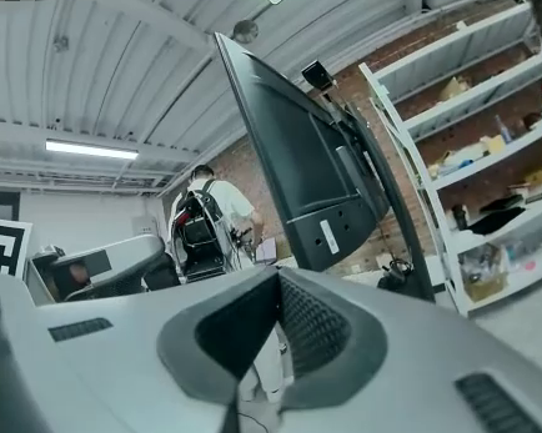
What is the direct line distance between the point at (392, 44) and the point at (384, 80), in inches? 39 in
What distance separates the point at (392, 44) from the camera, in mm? 1240 mm
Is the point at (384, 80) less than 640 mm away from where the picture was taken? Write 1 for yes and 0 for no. 0
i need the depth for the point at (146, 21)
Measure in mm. 769 mm
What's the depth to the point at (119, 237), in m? 3.43 m
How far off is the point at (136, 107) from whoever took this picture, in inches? 69 in
